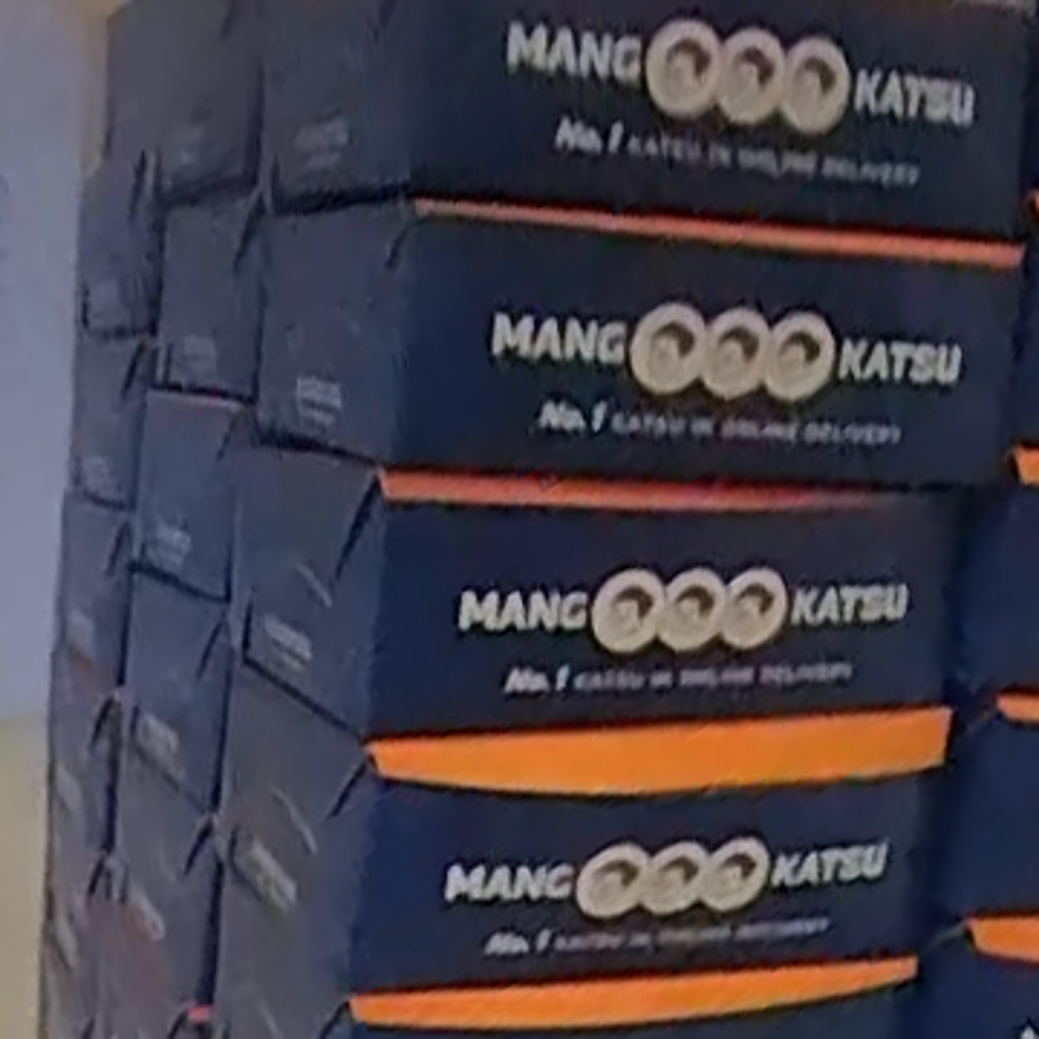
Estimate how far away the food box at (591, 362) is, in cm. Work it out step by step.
Endpoints: (260, 324), (1008, 376)
True size ≈ 20.5 cm
Size in the image = √((1008 − 260)² + (376 − 324)²) = 750 px
Focal length ≈ 1790 px
Depth = focal length × true size / size in the image = 1790 × 20.5 / 750 = 48.9 cm
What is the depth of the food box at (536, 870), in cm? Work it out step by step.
Endpoints: (225, 856), (915, 912)
True size ≈ 19.7 cm
Size in the image = √((915 − 225)² + (912 − 856)²) = 692 px
Depth = focal length × true size / size in the image = 1790 × 19.7 / 692 = 51.0 cm
